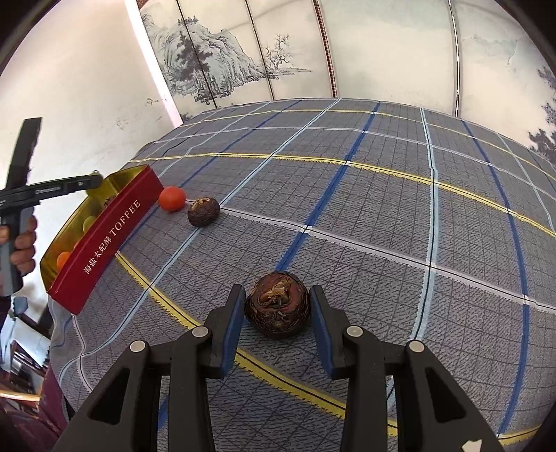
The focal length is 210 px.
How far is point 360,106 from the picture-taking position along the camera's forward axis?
37.9 cm

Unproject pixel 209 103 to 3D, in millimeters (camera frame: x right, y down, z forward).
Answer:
(-496, -979, 1302)

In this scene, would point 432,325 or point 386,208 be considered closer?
point 432,325

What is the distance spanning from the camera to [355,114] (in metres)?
0.35

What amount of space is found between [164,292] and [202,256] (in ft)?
0.16

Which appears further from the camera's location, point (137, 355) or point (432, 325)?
point (432, 325)

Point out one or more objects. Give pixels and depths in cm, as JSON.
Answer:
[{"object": "brown fruit", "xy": [277, 304], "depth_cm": 10.7}]

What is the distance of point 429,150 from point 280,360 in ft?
1.01

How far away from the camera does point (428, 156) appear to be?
214 millimetres

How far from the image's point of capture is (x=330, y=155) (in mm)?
249

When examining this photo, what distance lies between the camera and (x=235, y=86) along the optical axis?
43.27 inches

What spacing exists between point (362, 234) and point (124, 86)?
1993 millimetres

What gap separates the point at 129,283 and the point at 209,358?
0.17 m

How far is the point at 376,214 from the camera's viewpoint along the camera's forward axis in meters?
0.17

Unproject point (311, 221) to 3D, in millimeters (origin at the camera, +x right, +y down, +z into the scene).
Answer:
(30, -13, 181)

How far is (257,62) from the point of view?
0.91 metres

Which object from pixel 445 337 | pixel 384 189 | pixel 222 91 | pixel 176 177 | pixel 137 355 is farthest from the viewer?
pixel 222 91

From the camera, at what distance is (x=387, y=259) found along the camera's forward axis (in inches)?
5.49
